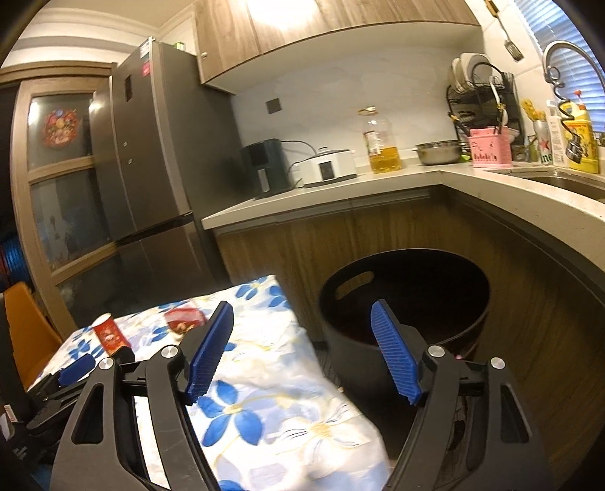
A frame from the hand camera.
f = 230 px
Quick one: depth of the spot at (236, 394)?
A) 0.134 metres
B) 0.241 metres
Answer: B
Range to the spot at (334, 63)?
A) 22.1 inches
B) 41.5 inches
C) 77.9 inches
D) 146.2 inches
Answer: B
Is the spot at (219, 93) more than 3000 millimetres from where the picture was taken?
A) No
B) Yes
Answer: A
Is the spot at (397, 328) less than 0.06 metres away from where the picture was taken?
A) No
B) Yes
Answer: A
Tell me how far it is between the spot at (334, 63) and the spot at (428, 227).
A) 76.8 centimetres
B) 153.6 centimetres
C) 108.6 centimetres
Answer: C
